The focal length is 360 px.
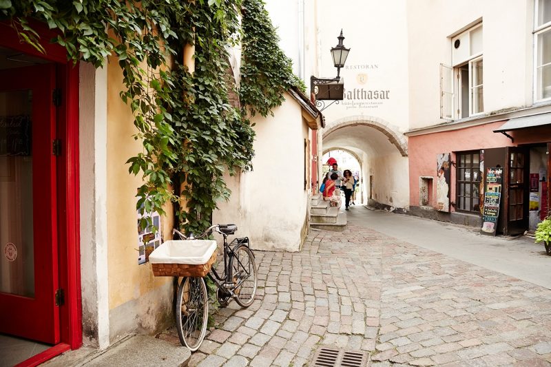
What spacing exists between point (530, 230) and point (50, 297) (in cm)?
1066

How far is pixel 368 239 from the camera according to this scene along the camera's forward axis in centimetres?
904

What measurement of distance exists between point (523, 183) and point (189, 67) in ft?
30.4

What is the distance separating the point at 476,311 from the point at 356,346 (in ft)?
5.36

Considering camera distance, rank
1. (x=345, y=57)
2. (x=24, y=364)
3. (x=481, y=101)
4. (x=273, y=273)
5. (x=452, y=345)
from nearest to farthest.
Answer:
1. (x=24, y=364)
2. (x=452, y=345)
3. (x=273, y=273)
4. (x=345, y=57)
5. (x=481, y=101)

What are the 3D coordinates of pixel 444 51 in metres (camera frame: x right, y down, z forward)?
(5.84, -4.57, 12.45)

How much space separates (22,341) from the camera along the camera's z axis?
119 inches

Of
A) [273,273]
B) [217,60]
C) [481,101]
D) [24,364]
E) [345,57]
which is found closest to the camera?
[24,364]

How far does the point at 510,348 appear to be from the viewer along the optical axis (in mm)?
3348

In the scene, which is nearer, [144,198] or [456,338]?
[144,198]

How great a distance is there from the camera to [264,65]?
6957 millimetres

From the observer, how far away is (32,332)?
119 inches

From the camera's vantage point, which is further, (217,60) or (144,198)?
(217,60)

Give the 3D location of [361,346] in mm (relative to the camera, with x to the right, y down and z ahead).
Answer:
(873, 1649, 3641)

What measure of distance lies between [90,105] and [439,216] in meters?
12.3

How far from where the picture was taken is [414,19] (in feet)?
47.4

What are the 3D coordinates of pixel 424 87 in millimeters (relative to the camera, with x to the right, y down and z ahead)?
(5684, -3676, 13742)

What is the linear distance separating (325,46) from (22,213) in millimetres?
14708

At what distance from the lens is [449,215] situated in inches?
472

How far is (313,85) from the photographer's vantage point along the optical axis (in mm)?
9891

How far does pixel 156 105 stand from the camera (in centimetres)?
330

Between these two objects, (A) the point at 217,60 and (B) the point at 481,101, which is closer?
(A) the point at 217,60

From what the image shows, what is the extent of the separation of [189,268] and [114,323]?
0.77 metres
